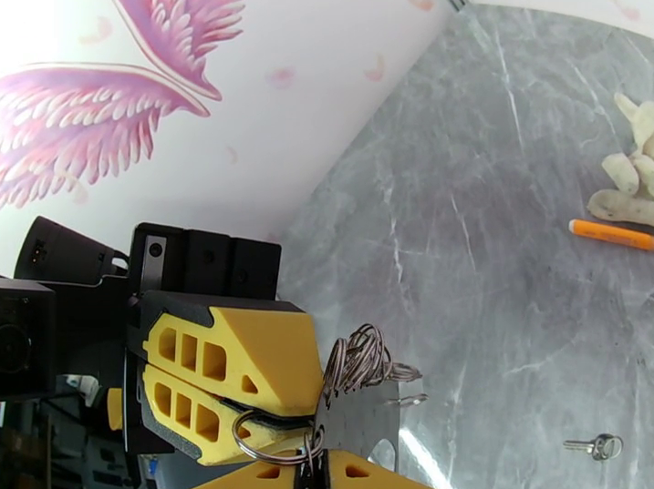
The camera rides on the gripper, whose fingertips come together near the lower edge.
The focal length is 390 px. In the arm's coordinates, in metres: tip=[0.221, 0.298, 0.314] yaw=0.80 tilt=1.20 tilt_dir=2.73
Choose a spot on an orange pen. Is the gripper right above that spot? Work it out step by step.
Orange pen: at (600, 231)
Where the gripper would land: (535, 457)
Gap right in the picture ~ 0.129 m
Gap up in the picture ~ 0.188 m
Picture right, in the arm's axes = (cos(yaw), sin(yaw)) = (cos(0.80), sin(0.80)) = (0.697, 0.717)
Picture up, in the arm's axes = (-sin(yaw), cos(yaw)) = (-0.717, 0.697)
Move = gap right * picture right + gap up * picture up = 0.129 * (0.697, 0.717) + 0.188 * (-0.717, 0.697) = (-0.045, 0.224) m
Goal = tip + move = (0.221, 0.298) + (-0.045, 0.224) = (0.176, 0.522) m
Length of the move = sqrt((-0.045)**2 + 0.224**2) = 0.228 m
Lined up (within 0.02 m)? 0.228 >= 0.02, so no
